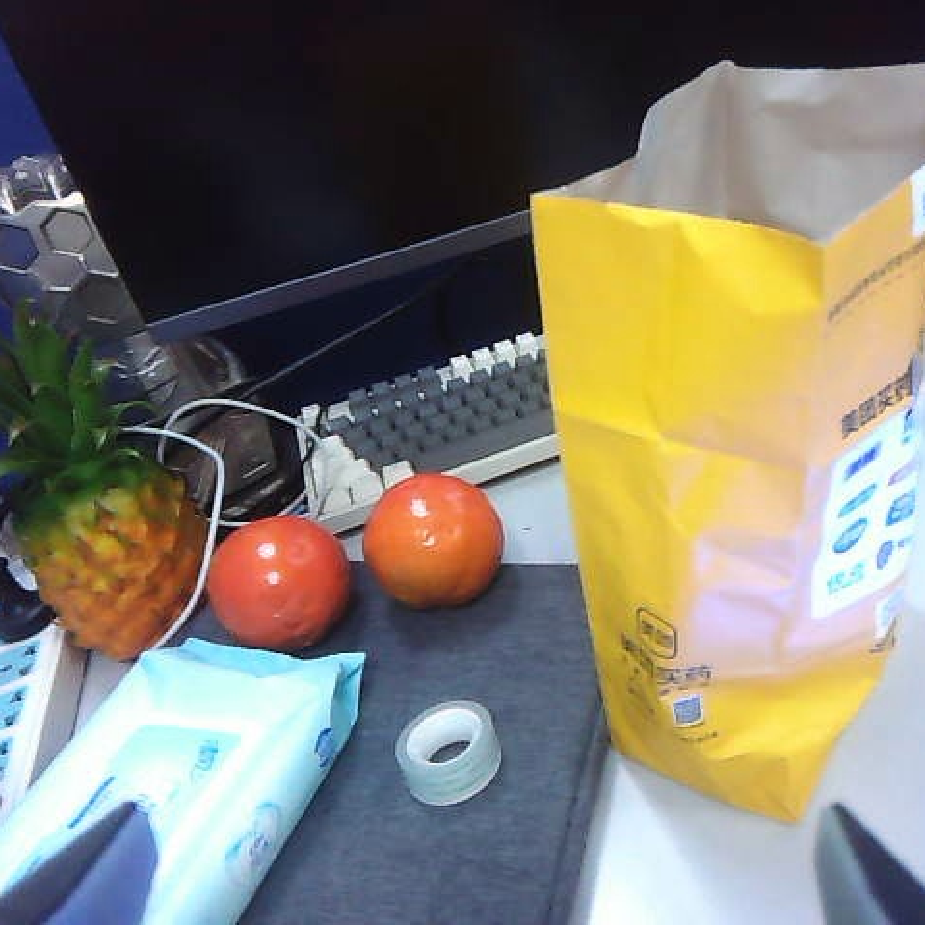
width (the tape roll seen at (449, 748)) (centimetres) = 5
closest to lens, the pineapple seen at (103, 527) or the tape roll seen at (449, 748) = tape roll
